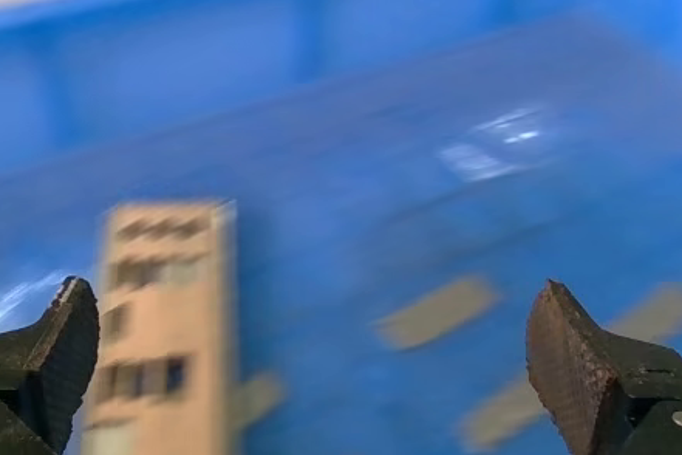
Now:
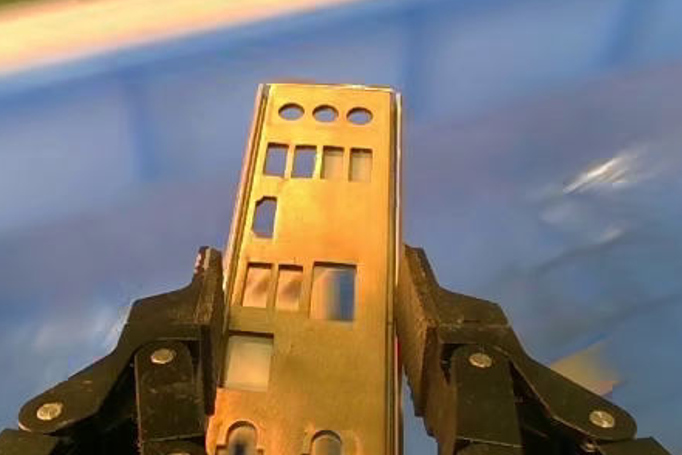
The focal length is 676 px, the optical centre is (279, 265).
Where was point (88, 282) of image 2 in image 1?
[6, 237]
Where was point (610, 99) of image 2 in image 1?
[497, 56]
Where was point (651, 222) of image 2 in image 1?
[534, 159]
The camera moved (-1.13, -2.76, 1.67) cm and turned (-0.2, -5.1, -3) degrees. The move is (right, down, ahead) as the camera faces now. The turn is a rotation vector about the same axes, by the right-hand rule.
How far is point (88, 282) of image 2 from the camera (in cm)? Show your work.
Same point in image 1: (6, 237)
Lens distortion: small
Corrected for the turn = (6, 237) rotated by (0.2, 5.1, 3) degrees = (75, 223)
Shift in y = 223 - 282 = -59 px
Pixels from centre = 223 - 265 = -42 px
Depth = (focal length * move down - pixels from centre * move ahead) / shift = (676 * (-2.76) - (-42) * 1.67) / (-59) = (-1865.76 - (-70.14)) / (-59) = -1795.62 / (-59) = 30.4 cm
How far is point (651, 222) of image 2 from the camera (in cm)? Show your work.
Same point in image 1: (534, 159)
Lens distortion: small
Corrected for the turn = (534, 159) rotated by (0.2, 5.1, 3) degrees = (611, 168)
Shift in y = 168 - 222 = -54 px
Pixels from centre = 168 - 265 = -97 px
Depth = (focal length * move down - pixels from centre * move ahead) / shift = (676 * (-2.76) - (-97) * 1.67) / (-54) = (-1865.76 - (-161.99)) / (-54) = -1703.77 / (-54) = 31.6 cm
